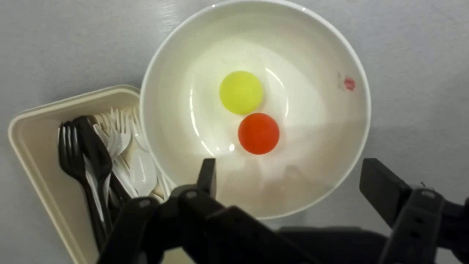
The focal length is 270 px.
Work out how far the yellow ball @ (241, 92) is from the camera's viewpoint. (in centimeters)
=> Roughly 25.6 centimeters.
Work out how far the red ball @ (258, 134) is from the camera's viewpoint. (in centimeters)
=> Roughly 27.0 centimeters.
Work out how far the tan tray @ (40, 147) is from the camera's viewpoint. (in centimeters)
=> Roughly 28.6 centimeters.
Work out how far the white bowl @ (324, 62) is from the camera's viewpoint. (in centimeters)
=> Roughly 21.8 centimeters.
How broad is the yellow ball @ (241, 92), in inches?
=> Roughly 1.7 inches.
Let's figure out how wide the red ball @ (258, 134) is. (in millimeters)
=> Roughly 42 millimeters.
